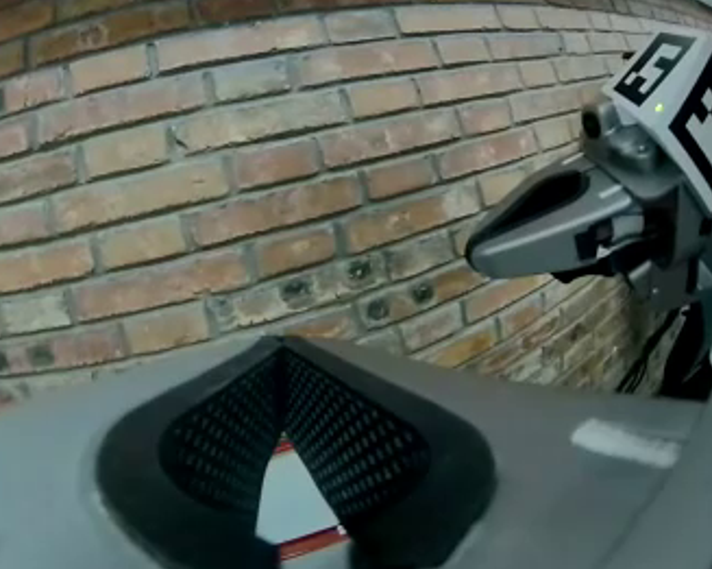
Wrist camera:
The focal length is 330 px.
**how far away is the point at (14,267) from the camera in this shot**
28.5 cm

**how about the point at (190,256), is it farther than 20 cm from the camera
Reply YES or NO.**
YES

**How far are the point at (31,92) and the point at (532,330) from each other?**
90.2 cm

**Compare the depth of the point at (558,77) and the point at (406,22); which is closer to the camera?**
the point at (406,22)

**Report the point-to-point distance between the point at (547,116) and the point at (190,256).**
67.0 cm

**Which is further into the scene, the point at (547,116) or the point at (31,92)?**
the point at (547,116)

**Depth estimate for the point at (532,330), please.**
64.3 cm

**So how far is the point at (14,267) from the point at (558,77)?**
98.7 cm

